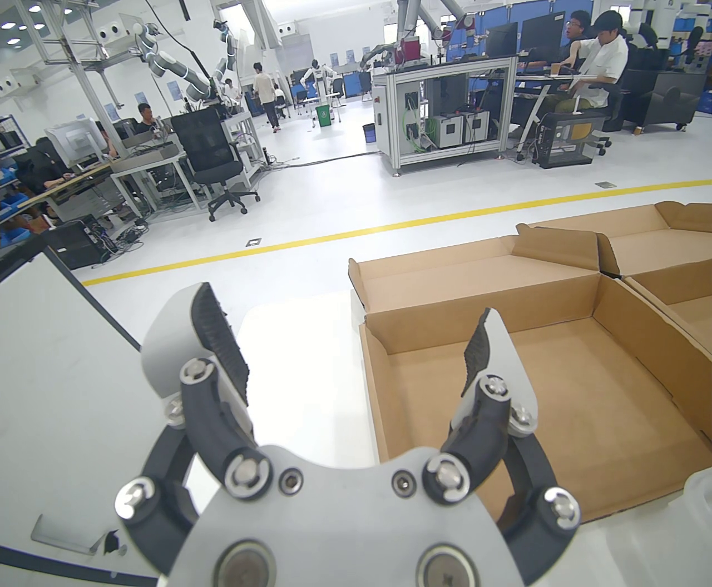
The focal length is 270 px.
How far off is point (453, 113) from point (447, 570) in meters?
3.49

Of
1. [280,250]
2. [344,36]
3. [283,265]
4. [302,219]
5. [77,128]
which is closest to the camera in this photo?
[283,265]

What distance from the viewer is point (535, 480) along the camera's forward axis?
0.223 ft

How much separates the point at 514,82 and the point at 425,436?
342.9cm

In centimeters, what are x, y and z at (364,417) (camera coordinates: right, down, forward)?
(2.2, 14.5, 31.8)

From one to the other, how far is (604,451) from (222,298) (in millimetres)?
1887

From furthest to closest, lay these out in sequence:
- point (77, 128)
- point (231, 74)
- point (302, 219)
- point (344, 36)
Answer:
1. point (344, 36)
2. point (231, 74)
3. point (77, 128)
4. point (302, 219)

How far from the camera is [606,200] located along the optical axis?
187.0 centimetres

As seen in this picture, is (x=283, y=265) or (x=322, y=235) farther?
(x=322, y=235)

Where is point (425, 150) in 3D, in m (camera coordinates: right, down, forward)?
(0.870, -1.610, 2.875)

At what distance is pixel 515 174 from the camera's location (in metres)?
2.45

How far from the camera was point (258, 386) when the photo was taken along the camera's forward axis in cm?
37.3

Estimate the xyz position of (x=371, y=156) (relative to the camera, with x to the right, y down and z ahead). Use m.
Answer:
(0.347, -1.884, 3.529)

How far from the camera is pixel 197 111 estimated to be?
2590 mm

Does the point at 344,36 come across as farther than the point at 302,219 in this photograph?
Yes

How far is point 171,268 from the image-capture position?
7.321 feet

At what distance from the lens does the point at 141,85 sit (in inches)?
150.00

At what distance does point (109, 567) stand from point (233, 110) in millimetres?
4438

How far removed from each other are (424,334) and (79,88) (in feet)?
18.66

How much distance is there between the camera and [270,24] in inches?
173.30

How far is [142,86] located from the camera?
3813 mm

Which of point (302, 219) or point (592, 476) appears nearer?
point (592, 476)

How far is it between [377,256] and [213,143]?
227.4 centimetres
